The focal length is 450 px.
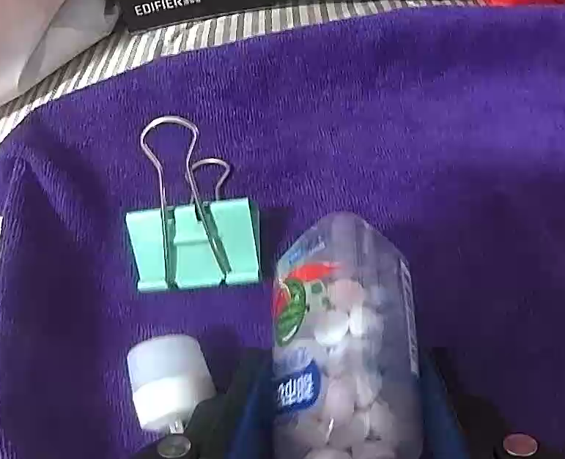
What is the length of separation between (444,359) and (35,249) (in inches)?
5.10

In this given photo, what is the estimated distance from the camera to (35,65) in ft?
0.70

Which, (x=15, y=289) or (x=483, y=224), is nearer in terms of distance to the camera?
(x=15, y=289)

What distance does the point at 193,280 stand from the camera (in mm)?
142

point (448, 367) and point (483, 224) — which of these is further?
point (483, 224)

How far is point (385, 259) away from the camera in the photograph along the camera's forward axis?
105 millimetres

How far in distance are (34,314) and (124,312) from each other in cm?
3.1

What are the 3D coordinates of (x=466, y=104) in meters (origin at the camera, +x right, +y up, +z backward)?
(0.076, 0.053, -0.172)

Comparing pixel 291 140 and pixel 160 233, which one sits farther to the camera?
pixel 291 140

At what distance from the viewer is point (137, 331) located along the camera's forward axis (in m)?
0.14

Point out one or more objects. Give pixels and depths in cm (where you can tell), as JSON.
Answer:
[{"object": "small white-capped bottle", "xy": [165, 382], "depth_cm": 10.8}, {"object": "clear candy bottle", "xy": [345, 382]}, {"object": "purple towel", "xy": [462, 148], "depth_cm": 16.1}, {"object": "mint binder clip", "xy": [191, 247], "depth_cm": 13.9}]

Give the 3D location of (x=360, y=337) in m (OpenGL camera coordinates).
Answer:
(0.016, -0.023, -0.092)

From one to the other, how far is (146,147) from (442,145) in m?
0.11

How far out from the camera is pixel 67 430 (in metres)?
0.11

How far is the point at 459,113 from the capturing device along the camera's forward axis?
6.70 inches

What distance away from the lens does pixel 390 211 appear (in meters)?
0.15

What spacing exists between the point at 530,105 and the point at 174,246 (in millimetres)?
156

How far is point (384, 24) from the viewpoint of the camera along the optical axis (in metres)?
0.16
